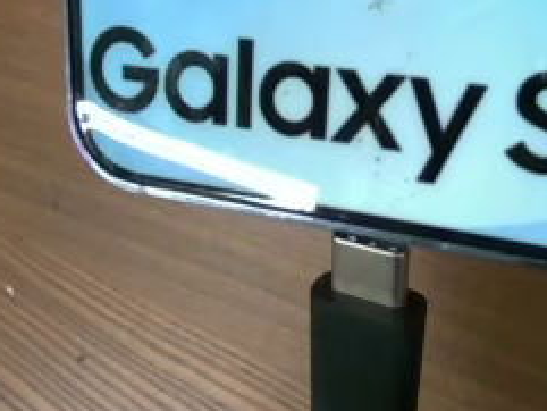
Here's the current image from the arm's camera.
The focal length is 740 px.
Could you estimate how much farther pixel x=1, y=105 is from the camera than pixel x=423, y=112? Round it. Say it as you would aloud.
Seventeen inches
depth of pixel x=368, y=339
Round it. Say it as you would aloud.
Three inches
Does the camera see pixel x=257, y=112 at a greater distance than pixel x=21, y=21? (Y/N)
N
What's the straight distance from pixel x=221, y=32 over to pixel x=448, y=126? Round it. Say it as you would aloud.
One inch
